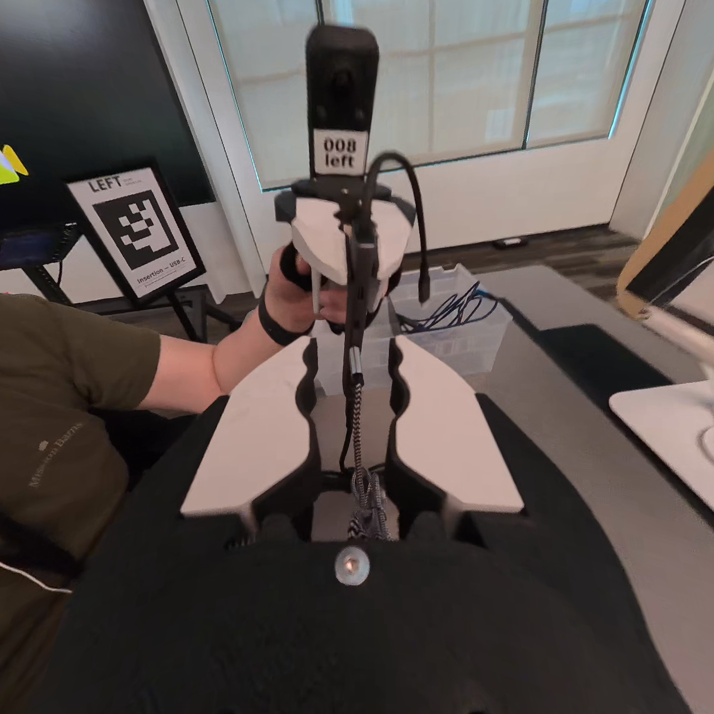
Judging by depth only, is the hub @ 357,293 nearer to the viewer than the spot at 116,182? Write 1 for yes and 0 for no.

1

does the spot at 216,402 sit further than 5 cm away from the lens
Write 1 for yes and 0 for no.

1

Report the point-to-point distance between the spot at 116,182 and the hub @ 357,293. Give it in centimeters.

86 cm.

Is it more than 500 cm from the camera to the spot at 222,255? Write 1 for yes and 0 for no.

0

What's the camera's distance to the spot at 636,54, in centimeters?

219 cm.

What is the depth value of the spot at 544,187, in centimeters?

267 cm.

